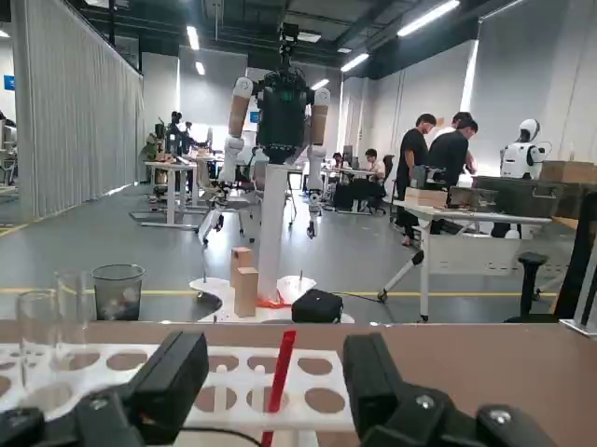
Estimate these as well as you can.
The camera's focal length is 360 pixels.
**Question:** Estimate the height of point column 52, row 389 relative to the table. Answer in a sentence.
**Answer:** It's 10.7 cm up.

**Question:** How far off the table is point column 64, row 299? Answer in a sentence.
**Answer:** It's 14.6 cm up.

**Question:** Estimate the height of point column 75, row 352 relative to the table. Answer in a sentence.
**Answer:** It's 11.2 cm up.

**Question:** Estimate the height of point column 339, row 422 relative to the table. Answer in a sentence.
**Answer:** It's 10.5 cm up.

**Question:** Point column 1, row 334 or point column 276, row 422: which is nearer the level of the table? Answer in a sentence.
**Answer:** Point column 1, row 334 is lower.

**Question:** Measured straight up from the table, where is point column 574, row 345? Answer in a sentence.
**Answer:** It's 0.0 cm up.

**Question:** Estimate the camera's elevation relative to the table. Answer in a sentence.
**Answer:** The camera is at 24.3 cm.

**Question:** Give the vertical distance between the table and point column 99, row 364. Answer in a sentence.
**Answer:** It's 10.6 cm up.

